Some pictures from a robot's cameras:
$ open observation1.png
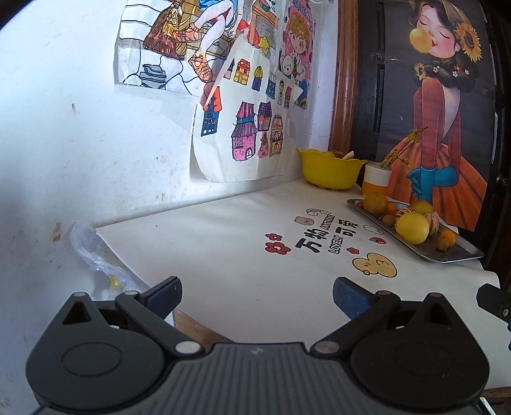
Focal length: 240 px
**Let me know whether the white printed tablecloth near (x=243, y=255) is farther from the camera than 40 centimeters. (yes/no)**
No.

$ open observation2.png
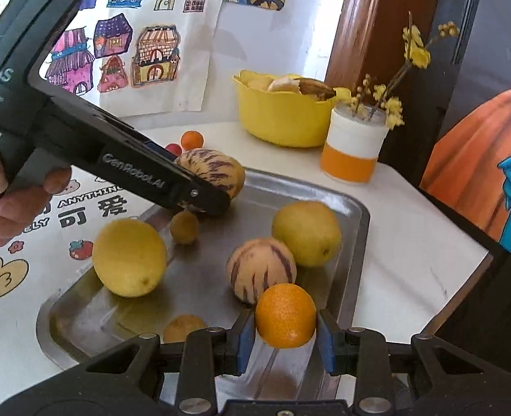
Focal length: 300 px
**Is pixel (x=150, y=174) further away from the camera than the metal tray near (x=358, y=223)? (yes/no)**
No.

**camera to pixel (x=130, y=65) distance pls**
Approximately 41.5 centimeters.

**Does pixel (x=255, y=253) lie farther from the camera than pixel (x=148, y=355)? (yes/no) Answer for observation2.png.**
Yes.

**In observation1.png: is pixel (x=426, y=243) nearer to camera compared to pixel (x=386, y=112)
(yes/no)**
Yes.

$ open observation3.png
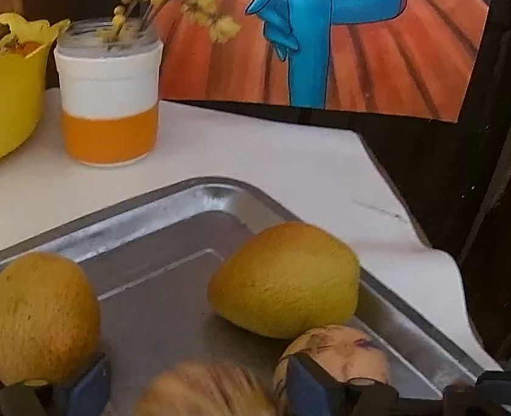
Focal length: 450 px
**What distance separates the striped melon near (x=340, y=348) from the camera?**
Approximately 16.6 centimeters.

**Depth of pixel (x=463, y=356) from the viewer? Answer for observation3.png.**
Approximately 20.7 centimeters.

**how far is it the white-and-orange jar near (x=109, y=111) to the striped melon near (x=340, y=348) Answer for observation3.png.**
Approximately 23.9 centimeters.

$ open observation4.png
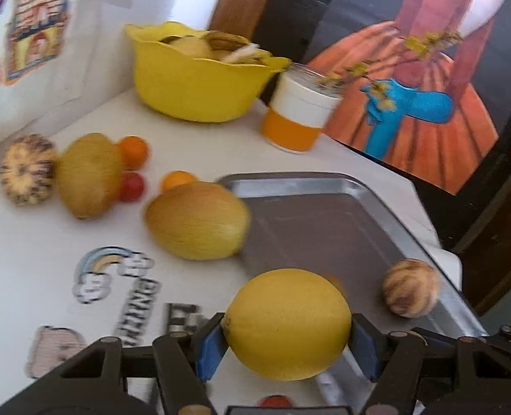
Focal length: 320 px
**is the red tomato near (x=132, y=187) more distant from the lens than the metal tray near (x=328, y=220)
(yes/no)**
No.

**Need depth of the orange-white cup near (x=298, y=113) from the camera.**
Approximately 38.4 centimeters.

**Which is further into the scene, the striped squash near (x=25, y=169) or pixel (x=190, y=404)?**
The striped squash near (x=25, y=169).

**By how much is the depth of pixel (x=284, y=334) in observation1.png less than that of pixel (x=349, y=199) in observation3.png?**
19.8 centimeters.

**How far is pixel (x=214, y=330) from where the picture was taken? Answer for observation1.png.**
Approximately 14.8 centimeters.

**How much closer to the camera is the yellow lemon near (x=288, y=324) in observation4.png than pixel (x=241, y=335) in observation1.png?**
2.6 centimeters.

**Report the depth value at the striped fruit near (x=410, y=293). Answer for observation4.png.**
Approximately 22.5 centimeters.

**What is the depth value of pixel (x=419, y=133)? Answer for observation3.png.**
Approximately 82.0 centimeters.

